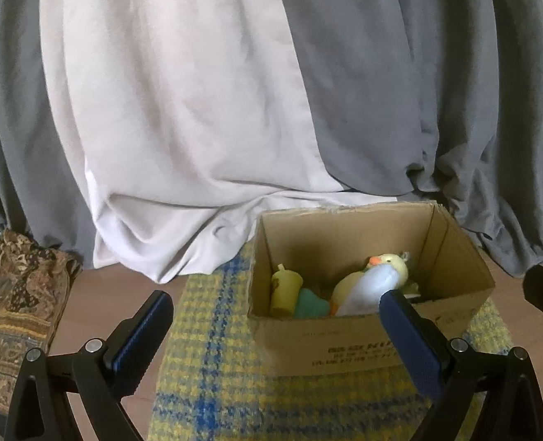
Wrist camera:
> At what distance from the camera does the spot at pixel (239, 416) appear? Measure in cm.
23.5 cm
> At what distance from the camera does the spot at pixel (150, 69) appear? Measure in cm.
29.0 cm
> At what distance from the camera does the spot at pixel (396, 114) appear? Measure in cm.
33.1 cm
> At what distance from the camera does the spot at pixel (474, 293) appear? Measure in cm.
16.3 cm
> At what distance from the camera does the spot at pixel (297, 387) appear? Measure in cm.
26.1 cm
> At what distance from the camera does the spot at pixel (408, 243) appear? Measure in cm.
31.4 cm
